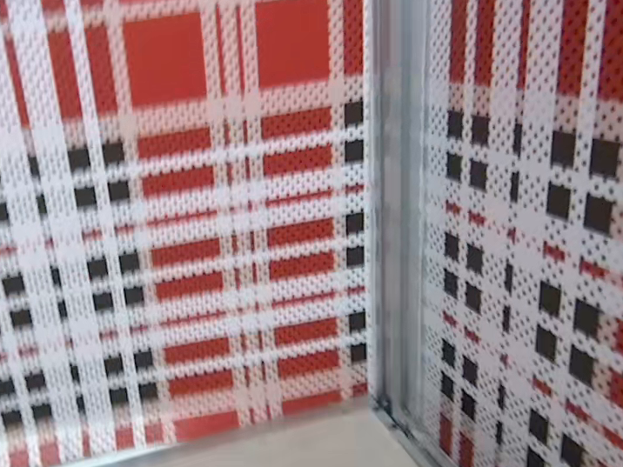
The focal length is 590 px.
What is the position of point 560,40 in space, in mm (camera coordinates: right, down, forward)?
(147, -112, 412)

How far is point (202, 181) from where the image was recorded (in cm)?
53.2

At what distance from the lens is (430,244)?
1.902 feet

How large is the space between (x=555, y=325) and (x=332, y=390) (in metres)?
0.254

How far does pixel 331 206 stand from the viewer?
0.591 meters

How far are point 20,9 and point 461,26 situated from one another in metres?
0.340

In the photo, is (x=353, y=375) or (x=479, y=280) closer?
(x=479, y=280)

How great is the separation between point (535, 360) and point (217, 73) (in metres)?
0.326

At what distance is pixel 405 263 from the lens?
1.993ft

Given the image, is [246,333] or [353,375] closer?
[246,333]

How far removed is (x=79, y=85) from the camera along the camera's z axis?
46.0 centimetres

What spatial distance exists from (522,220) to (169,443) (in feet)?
1.130

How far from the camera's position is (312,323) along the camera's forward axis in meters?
0.623

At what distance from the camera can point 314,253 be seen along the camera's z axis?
60.0cm

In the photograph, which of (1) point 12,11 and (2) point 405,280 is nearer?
(1) point 12,11

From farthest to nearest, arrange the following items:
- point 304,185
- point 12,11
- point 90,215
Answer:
1. point 304,185
2. point 90,215
3. point 12,11

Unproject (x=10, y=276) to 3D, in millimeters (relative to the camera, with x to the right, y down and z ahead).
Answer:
(-274, 37, 489)

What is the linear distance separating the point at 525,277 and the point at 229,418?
31.4 centimetres

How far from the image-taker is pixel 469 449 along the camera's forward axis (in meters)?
0.577

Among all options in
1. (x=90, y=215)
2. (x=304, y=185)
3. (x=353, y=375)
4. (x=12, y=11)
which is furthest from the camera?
(x=353, y=375)

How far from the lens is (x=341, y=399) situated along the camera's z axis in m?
0.595

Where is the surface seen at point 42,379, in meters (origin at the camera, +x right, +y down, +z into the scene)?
(-0.263, 0.135, 0.531)

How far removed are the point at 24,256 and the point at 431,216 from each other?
37.1 centimetres
